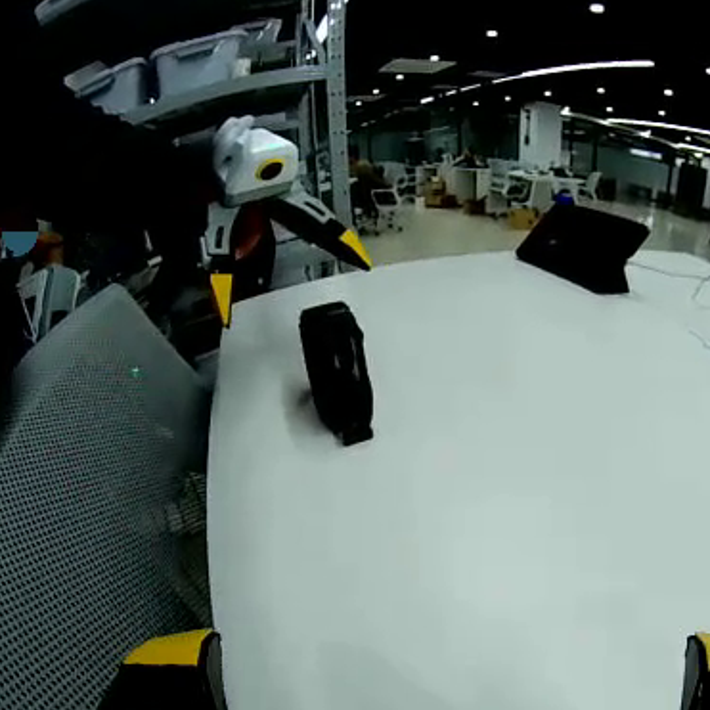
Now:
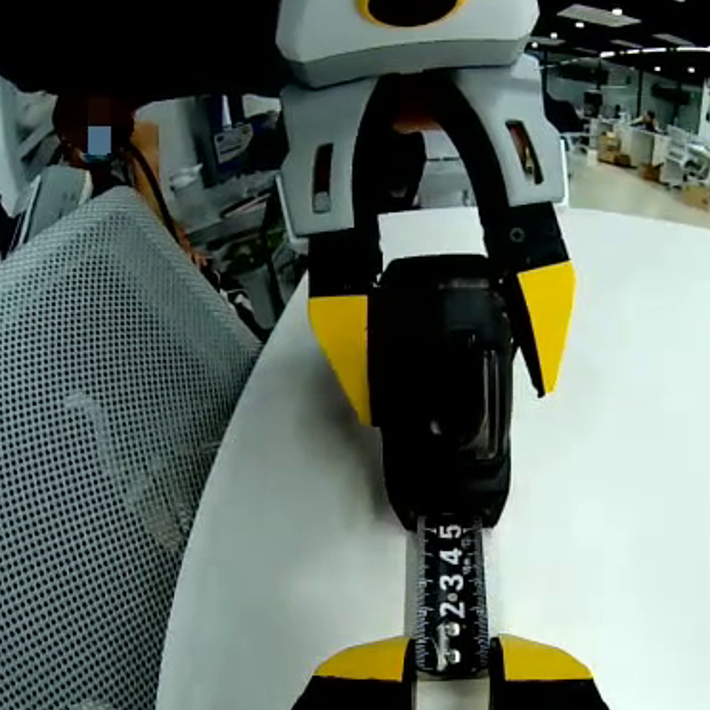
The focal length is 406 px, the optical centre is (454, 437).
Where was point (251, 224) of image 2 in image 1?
hidden
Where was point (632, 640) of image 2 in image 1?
[451, 447]
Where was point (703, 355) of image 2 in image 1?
[481, 331]
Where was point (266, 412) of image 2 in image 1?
[236, 410]
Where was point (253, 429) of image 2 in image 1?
[231, 419]
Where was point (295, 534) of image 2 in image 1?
[275, 450]
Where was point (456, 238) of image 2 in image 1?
[317, 301]
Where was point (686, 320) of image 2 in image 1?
[471, 316]
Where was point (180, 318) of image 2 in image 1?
[165, 368]
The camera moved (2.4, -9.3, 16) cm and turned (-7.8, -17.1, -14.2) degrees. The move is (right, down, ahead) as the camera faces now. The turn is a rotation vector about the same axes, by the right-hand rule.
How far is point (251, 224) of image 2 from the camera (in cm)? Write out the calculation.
In image 1: hidden, so can't triangulate
Estimated depth ≈ 80.8 cm
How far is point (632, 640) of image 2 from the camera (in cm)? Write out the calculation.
In image 1: (451, 447)
Lens distortion: too large to triangulate
Estimated depth ≈ 12.0 cm
